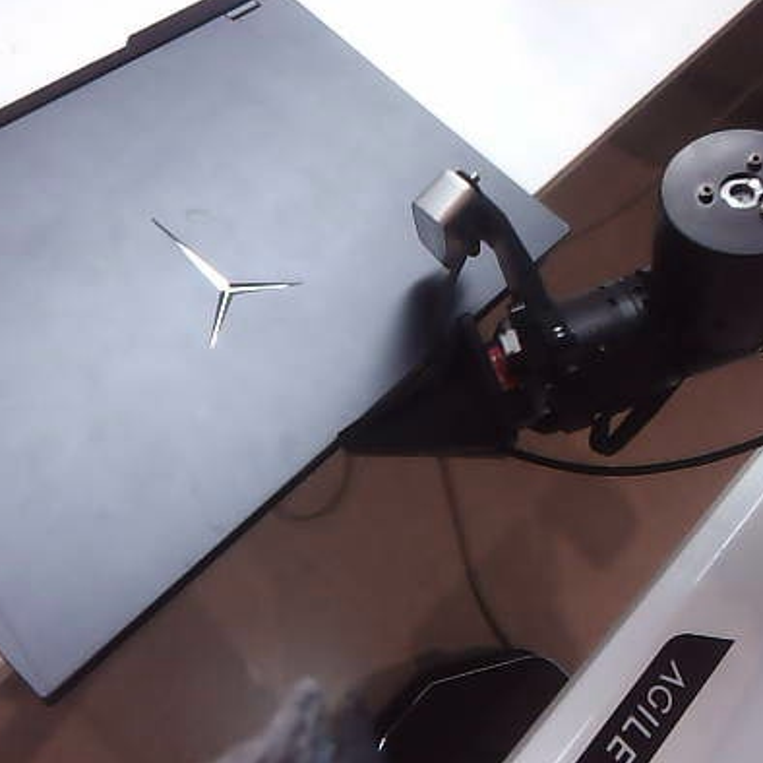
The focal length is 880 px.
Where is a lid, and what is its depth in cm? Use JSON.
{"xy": [37, 366], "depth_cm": 41.8}
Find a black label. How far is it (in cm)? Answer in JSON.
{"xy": [630, 744], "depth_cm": 43.6}
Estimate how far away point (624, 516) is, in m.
1.34
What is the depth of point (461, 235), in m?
0.45
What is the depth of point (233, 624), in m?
1.12
